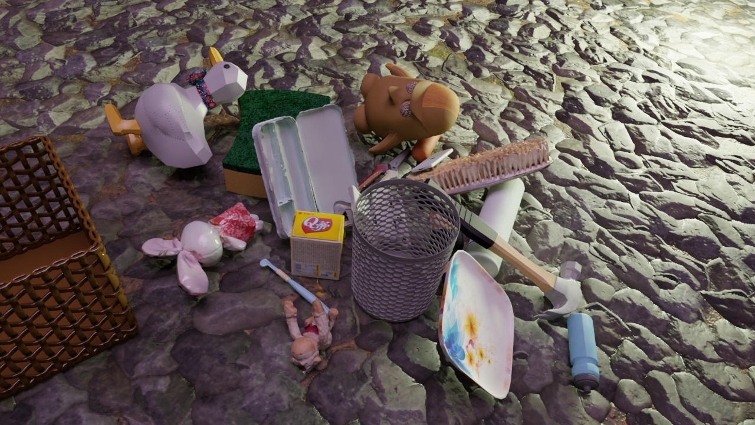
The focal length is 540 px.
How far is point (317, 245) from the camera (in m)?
0.870
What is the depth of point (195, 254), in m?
0.861
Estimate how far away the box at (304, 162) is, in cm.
96.3
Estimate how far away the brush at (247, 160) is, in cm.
108.9
